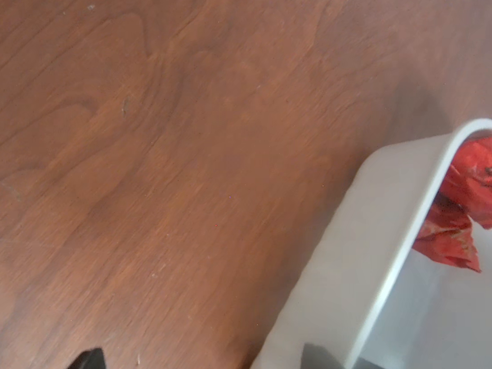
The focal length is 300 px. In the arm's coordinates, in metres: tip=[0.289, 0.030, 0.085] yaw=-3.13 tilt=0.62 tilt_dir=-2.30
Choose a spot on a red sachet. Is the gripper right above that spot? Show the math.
Red sachet: pixel (444, 240)
Where the gripper would land: (147, 278)
Gap right in the image: about 0.219 m
Gap up in the image: about 0.005 m
Image right, in the arm's axes = (cos(yaw), sin(yaw)) = (cos(-3.13), sin(-3.13)) = (-1.000, -0.012)
Image up, in the arm's axes = (-sin(yaw), cos(yaw)) = (0.012, -1.000)
Move = gap right * image right + gap up * image up = 0.219 * (-1.000, -0.012) + 0.005 * (0.012, -1.000) = (-0.219, -0.008) m
Target = tip + move = (0.289, 0.030) + (-0.219, -0.008) = (0.070, 0.022) m
Length of the move = sqrt((-0.219)^2 + (-0.008)^2) = 0.219 m
Lined up (within 0.02 m)? 0.219 >= 0.02, so no
